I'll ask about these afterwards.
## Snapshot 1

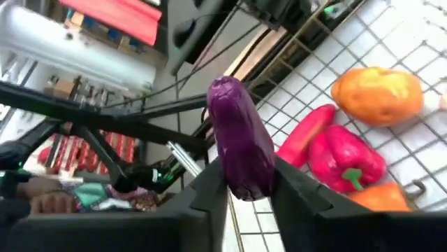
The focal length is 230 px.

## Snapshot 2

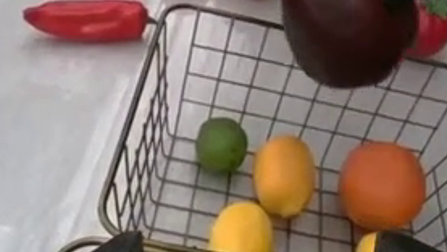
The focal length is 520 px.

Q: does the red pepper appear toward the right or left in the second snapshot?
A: left
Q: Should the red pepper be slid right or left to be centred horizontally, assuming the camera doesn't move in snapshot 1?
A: left
